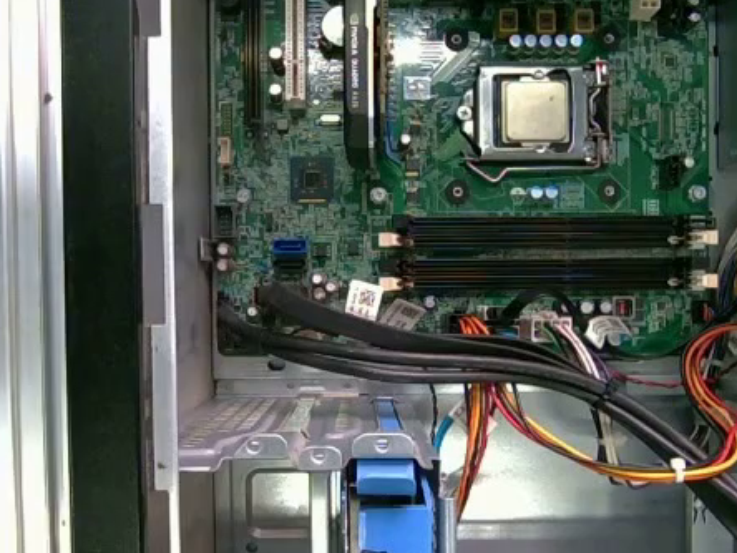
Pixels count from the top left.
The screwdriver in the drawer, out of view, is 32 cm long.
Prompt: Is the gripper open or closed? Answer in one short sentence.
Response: No gripper can be made out in this photo, so I can't tell.

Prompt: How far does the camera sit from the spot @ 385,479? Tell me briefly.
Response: 17.5 cm from the camera.

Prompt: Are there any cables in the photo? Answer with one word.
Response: Yes

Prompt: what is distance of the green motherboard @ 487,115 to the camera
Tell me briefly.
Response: 32.6 cm.

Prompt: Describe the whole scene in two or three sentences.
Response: The photo looks down into an open desktop computer with a green motherboard mounted inside a metal case. A square metal processor sits in its socket near the top, above two pairs of black memory slots. Black cables and a bundle of colourful wires run across the lower part, near a bright blue plastic piece.

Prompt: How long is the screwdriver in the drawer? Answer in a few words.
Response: 32 cm long

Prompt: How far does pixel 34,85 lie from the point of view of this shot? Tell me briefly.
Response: Maybe 34.3 cm.

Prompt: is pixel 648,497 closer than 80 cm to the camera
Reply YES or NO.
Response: YES

